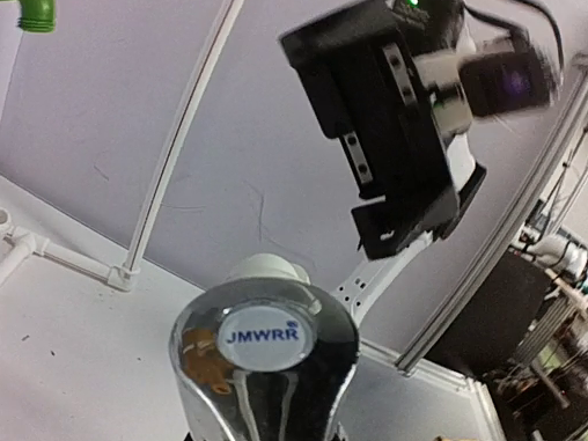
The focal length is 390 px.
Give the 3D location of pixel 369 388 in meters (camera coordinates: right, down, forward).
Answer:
(0.149, 0.319, 0.700)

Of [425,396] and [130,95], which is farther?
[425,396]

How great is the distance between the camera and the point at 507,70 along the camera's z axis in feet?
0.60

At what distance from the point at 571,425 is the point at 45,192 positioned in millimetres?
3012

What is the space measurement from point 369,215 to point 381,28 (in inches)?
4.11

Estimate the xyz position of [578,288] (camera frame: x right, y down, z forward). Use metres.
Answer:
(2.194, 0.513, 2.471)

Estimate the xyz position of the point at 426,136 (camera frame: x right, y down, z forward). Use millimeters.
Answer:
(77, -48, 216)

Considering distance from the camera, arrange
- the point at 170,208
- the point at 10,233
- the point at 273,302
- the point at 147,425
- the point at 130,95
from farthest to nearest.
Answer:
the point at 170,208
the point at 130,95
the point at 10,233
the point at 147,425
the point at 273,302

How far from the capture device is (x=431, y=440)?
0.63 m

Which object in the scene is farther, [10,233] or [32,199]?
[32,199]

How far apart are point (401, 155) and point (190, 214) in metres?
0.57

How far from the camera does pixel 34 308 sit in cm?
49.1

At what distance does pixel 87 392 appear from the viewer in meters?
0.43

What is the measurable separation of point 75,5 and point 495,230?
0.93 m

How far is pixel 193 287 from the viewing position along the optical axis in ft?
2.43

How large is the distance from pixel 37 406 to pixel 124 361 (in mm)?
153

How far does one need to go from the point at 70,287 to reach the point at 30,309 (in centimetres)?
8.9

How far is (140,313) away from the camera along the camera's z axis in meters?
0.61

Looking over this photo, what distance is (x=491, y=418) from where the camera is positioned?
2.524 ft

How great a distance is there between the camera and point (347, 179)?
69.0 centimetres

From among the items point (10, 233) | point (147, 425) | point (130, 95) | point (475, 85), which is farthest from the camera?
point (130, 95)

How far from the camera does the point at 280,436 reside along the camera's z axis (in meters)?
0.06

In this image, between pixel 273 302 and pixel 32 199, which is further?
pixel 32 199
